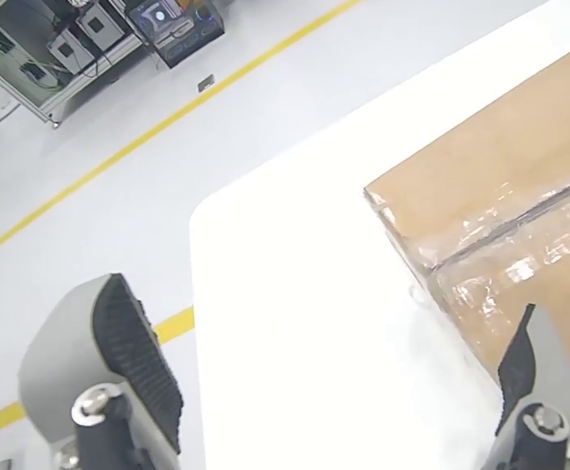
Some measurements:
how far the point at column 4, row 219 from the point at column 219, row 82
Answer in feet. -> Approximately 6.2ft
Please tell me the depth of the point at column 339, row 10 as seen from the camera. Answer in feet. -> Approximately 7.4ft
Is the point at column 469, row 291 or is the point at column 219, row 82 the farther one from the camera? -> The point at column 219, row 82
